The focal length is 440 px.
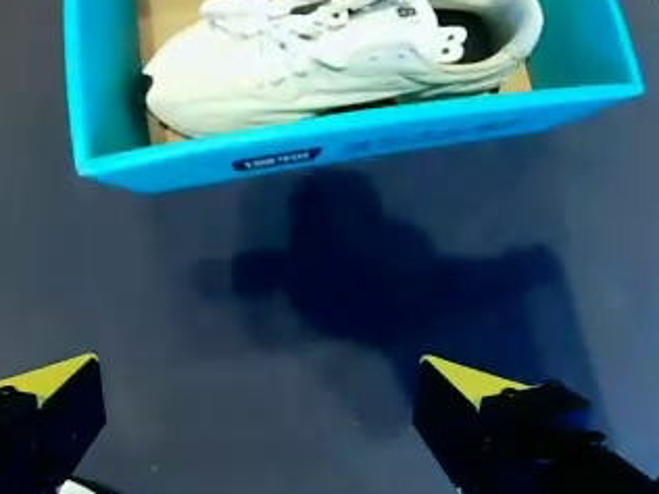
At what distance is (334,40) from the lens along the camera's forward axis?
0.252 metres

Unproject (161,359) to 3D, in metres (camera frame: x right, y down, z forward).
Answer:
(-0.138, 0.098, 0.344)

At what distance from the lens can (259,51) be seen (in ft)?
0.835

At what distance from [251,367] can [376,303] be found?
117 mm

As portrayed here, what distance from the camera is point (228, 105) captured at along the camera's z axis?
0.271 metres

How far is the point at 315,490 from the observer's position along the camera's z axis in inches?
14.53

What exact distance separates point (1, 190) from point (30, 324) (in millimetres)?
127

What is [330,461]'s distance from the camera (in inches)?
14.52

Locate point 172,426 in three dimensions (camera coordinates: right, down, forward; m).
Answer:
(-0.133, 0.162, 0.348)

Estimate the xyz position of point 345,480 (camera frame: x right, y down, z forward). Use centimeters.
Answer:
(2.2, 21.9, 37.2)

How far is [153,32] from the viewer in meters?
0.322

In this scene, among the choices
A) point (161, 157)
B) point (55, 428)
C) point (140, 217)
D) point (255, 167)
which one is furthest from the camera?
point (140, 217)

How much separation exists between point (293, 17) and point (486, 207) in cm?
23.2

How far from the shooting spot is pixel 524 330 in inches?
15.27

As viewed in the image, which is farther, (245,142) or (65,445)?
(245,142)

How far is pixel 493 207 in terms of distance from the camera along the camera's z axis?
0.376 meters

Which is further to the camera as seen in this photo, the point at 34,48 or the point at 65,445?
the point at 34,48

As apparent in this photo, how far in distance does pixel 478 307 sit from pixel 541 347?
89 mm

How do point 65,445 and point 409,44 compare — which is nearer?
point 65,445

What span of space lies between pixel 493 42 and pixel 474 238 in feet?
0.546

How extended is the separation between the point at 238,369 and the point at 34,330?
190mm

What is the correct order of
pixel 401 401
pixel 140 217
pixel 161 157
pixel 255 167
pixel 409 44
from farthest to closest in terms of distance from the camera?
pixel 401 401 > pixel 140 217 > pixel 255 167 > pixel 409 44 > pixel 161 157

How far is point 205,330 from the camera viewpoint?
13.68 inches
